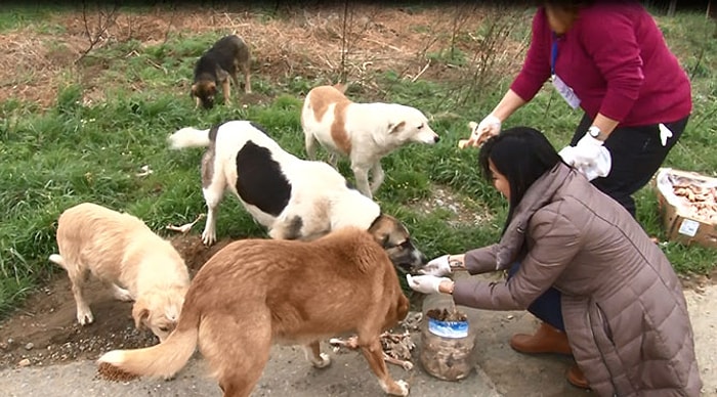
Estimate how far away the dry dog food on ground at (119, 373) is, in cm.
332.6
